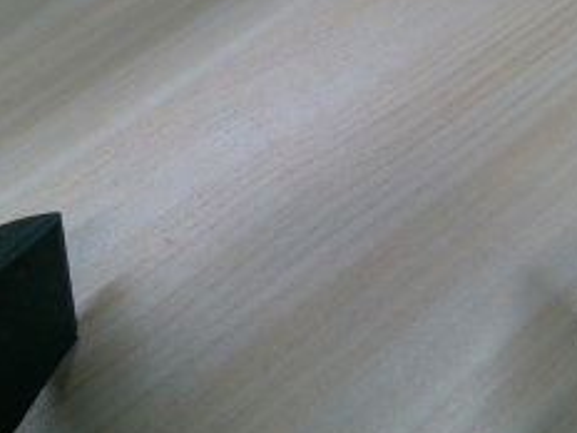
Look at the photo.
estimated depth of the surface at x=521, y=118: 6.3 inches
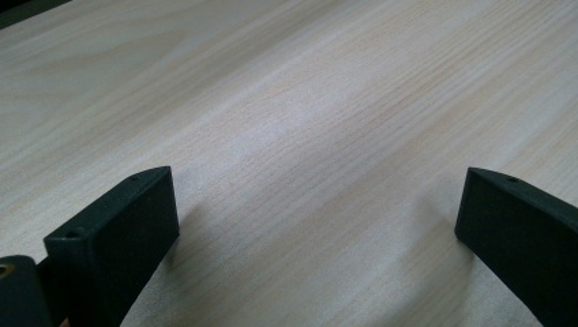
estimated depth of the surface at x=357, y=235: 5.2 inches
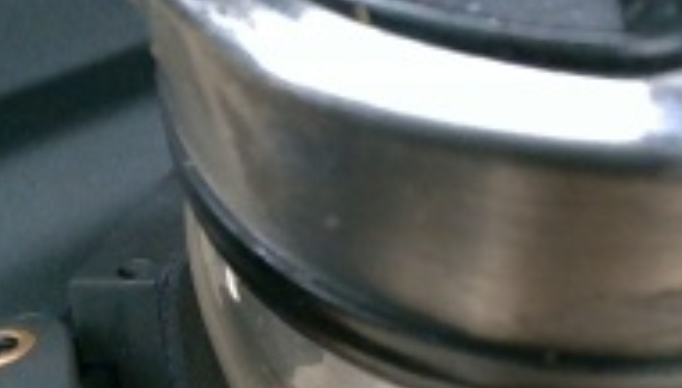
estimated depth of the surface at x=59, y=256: 8.3 inches
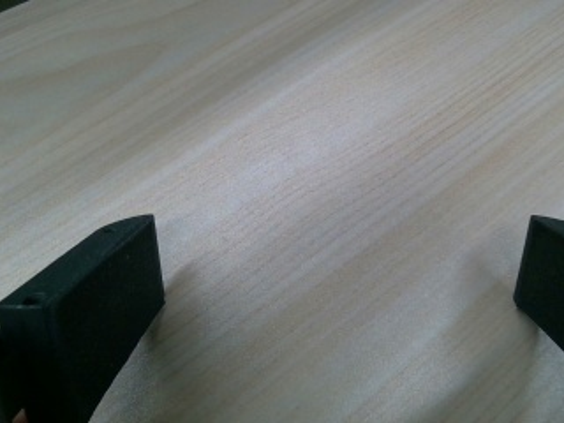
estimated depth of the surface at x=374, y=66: 7.1 inches
